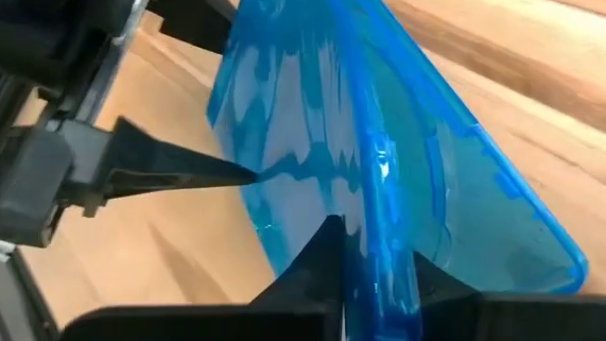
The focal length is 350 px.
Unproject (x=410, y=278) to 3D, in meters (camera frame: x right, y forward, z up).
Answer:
(0.020, 0.064, -0.020)

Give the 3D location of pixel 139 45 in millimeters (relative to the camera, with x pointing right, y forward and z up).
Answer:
(-133, 284, 102)

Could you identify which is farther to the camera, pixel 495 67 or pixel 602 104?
pixel 495 67

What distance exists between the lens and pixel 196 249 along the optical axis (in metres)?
0.223

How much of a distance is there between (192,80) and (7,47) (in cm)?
13.1

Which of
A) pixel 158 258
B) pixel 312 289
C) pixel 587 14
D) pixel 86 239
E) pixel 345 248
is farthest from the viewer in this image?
pixel 86 239

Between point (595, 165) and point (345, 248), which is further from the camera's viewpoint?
point (595, 165)

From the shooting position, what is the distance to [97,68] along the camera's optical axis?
0.480 ft

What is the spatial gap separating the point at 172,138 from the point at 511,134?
0.212 m

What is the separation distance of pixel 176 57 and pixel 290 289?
0.245 meters

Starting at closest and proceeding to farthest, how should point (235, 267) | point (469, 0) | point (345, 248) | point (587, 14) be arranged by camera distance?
point (345, 248), point (587, 14), point (469, 0), point (235, 267)

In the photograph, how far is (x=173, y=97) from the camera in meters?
0.256

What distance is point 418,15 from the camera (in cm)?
18.3

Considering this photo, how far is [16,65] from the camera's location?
12.8 centimetres

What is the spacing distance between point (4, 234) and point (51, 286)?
21.1 centimetres

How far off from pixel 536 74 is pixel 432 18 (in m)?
0.060

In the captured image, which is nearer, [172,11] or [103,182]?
[103,182]

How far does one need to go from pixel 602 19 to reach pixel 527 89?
4.1cm

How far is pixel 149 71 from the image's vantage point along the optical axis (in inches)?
10.76

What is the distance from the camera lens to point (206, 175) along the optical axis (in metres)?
0.166

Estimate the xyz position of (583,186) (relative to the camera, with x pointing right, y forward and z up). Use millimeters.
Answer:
(117, 137, -7)

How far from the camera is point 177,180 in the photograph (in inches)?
6.28

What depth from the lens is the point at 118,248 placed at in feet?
0.837
